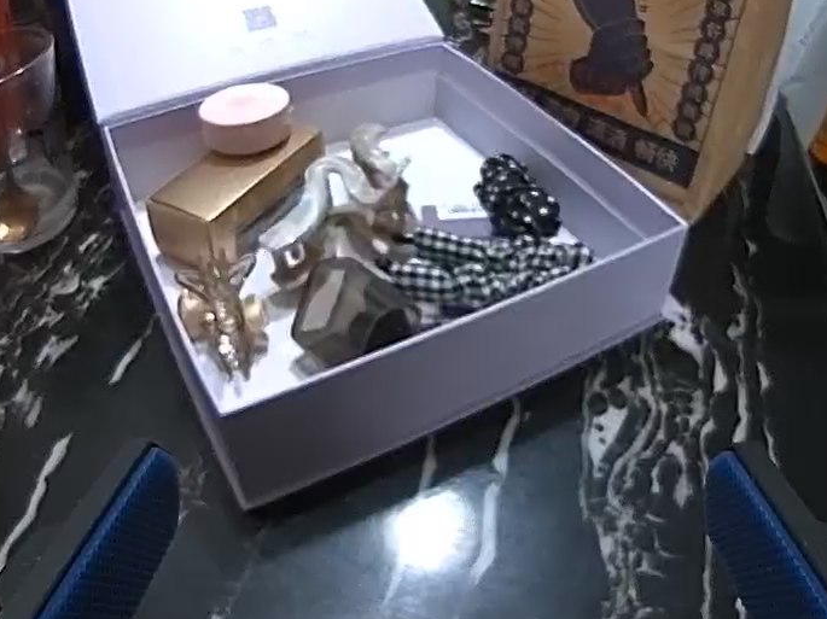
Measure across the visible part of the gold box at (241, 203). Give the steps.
Actual size ≈ 4.9 cm
Opposite edges: (228, 156), (254, 246)
Size in pixels = √((254 − 228)² + (246 − 156)²) = 94 px
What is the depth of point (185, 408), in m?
0.306
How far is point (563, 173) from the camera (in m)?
0.397
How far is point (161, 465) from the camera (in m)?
0.106
